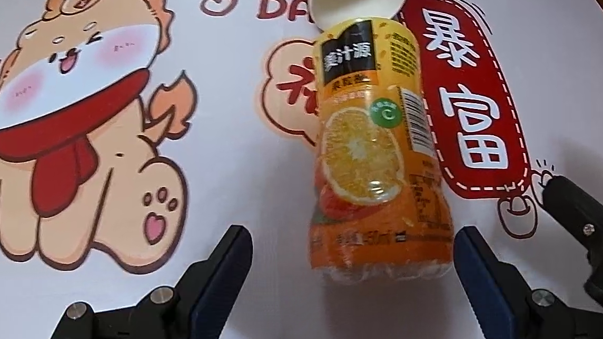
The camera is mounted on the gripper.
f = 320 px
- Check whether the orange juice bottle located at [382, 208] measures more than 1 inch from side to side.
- Yes.
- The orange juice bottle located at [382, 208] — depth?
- Approx. 4.5 inches.
